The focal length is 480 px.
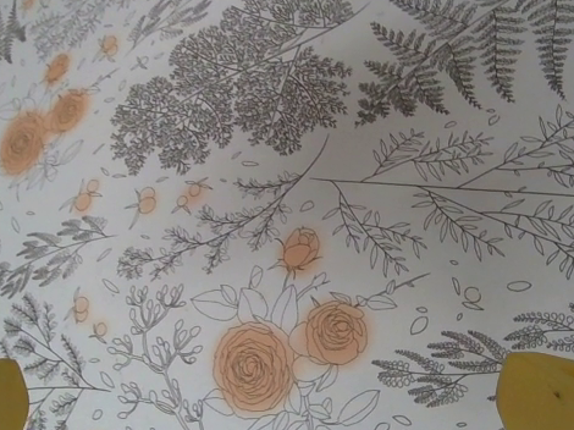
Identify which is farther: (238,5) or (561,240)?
(238,5)

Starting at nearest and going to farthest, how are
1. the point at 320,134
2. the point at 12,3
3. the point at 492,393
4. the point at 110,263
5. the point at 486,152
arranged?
the point at 492,393, the point at 486,152, the point at 320,134, the point at 110,263, the point at 12,3

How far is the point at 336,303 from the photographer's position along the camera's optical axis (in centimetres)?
20.7

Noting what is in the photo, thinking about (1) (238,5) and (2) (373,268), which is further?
(1) (238,5)

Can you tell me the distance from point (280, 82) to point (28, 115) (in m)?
0.19

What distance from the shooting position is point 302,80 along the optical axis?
0.785 ft

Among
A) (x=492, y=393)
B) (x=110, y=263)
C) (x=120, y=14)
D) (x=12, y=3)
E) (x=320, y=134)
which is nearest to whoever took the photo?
(x=492, y=393)

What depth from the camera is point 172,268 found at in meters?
0.24

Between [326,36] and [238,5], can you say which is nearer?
[326,36]

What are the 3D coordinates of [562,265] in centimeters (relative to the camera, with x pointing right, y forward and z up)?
(10.1, 18.1, -1.8)

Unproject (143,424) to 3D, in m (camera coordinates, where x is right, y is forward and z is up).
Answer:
(-0.069, 0.226, -0.100)

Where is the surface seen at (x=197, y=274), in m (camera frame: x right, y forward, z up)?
(-0.045, 0.235, -0.029)

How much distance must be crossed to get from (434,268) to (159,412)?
0.14 m

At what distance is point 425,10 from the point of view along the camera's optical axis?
8.82 inches

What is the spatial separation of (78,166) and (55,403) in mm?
134

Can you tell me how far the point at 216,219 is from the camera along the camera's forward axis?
23.8 centimetres

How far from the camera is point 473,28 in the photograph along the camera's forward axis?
21.4 centimetres

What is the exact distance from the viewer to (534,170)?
19.2 centimetres

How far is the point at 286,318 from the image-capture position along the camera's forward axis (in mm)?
213

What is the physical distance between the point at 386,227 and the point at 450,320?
0.146 ft

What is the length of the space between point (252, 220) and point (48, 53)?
21.1 centimetres

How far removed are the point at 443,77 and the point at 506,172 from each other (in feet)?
0.17

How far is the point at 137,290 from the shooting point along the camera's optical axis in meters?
0.24
